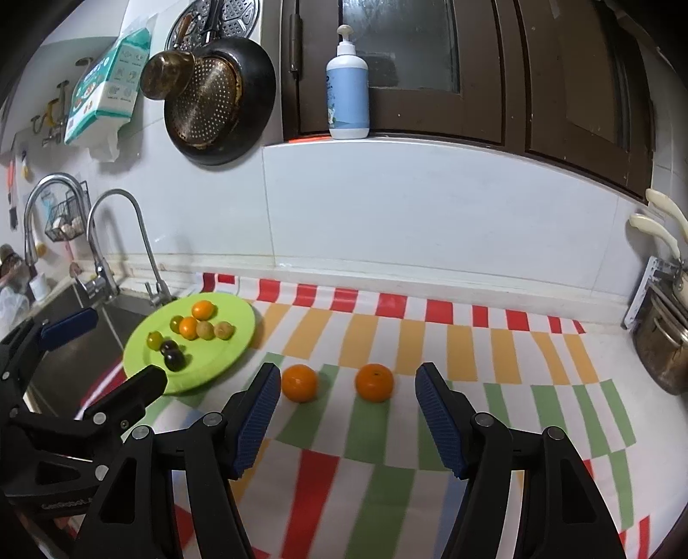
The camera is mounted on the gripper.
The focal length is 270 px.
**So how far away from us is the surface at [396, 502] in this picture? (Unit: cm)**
16.8 centimetres

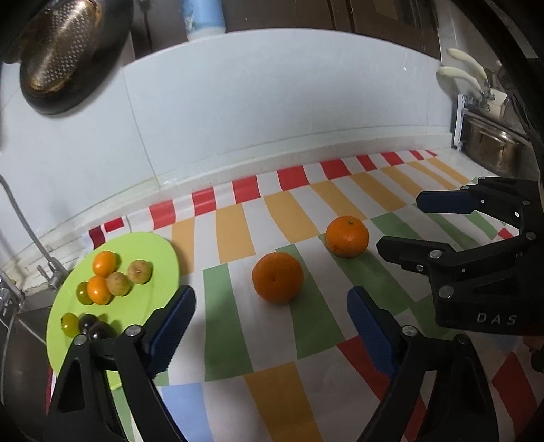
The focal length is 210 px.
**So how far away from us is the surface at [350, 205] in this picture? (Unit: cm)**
25.7 centimetres

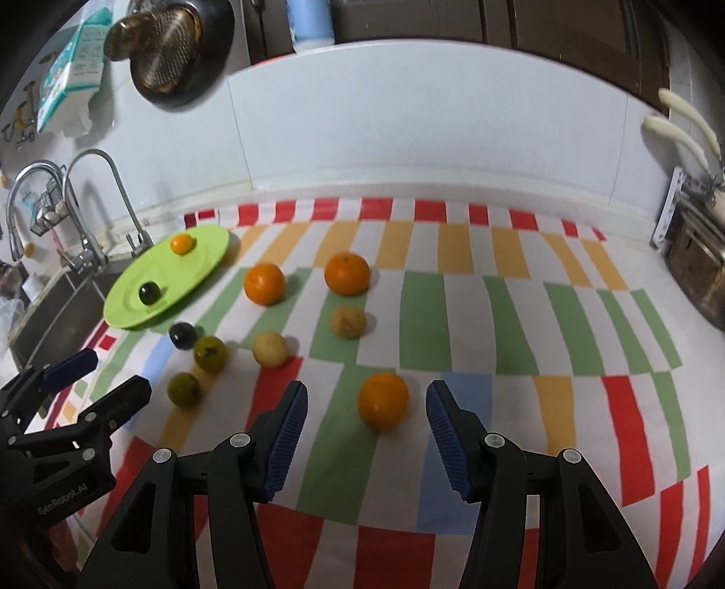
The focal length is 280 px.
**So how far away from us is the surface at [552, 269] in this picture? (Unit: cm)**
26.0 centimetres

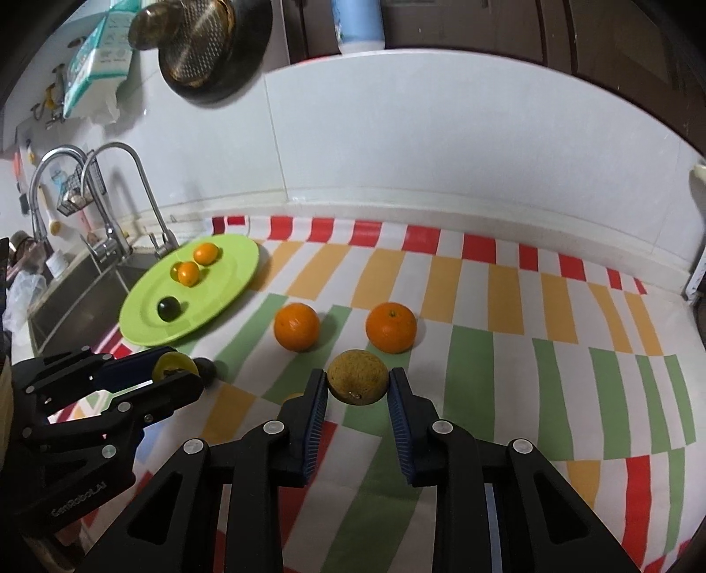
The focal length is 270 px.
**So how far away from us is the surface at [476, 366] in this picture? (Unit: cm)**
19.9 centimetres

